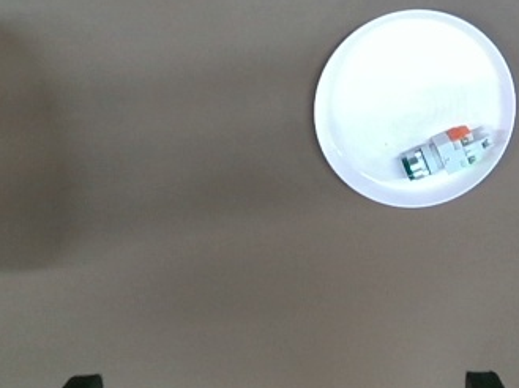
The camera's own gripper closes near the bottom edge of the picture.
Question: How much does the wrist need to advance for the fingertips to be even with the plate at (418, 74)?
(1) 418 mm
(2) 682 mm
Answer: (1) 418 mm

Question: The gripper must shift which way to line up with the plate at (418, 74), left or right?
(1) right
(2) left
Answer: (1) right

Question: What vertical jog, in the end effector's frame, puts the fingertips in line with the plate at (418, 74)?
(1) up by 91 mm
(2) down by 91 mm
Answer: (1) up by 91 mm

